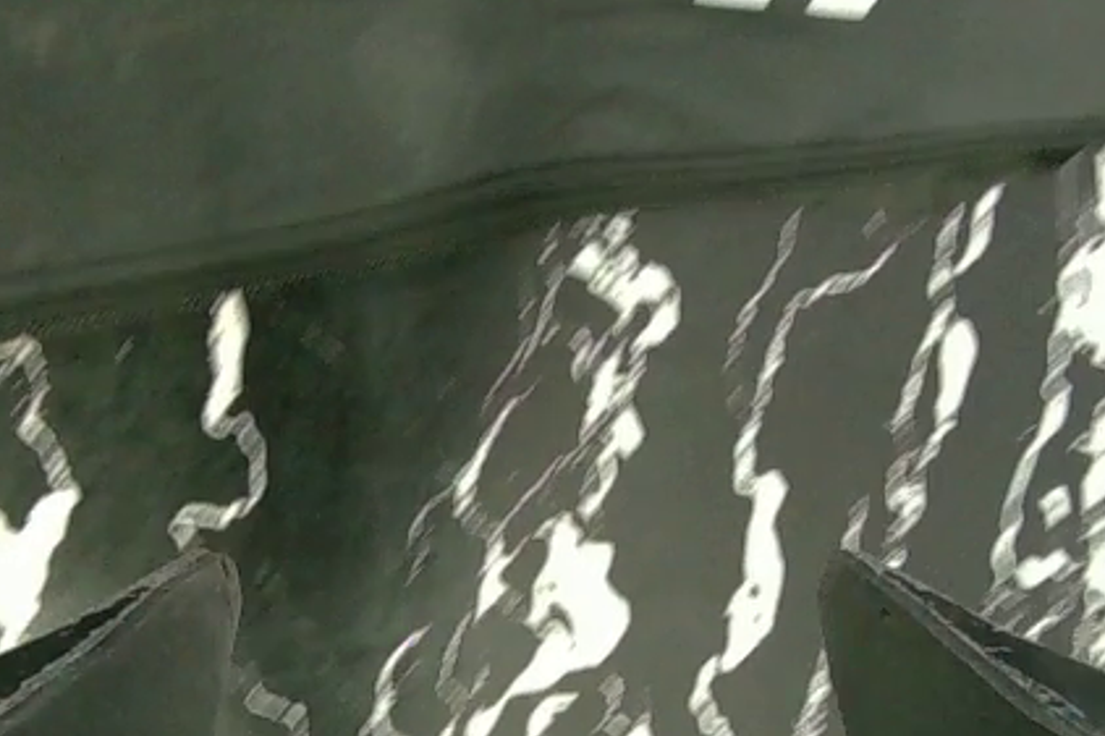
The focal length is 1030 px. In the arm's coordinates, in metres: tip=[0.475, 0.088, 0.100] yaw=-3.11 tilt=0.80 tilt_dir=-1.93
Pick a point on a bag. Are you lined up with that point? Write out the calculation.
Bag: pixel (37, 64)
Spot straight below the gripper: (392, 483)
Offset right in the picture ~ -0.065 m
Offset up in the picture ~ 0.080 m
Picture right, in the arm's axes = (cos(yaw), sin(yaw)) = (cos(-3.11), sin(-3.11)) = (-1.000, -0.032)
Picture up, in the arm's axes = (-sin(yaw), cos(yaw)) = (0.032, -1.000)
Move = offset right * picture right + offset up * picture up = -0.065 * (-1.000, -0.032) + 0.080 * (0.032, -1.000) = (0.068, -0.078) m
Target = tip + move = (0.475, 0.088) + (0.068, -0.078) = (0.543, 0.010) m
Length of the move = sqrt(0.068**2 + (-0.078)**2) = 0.103 m
Lined up (within 0.02 m)? 0.103 >= 0.02, so no
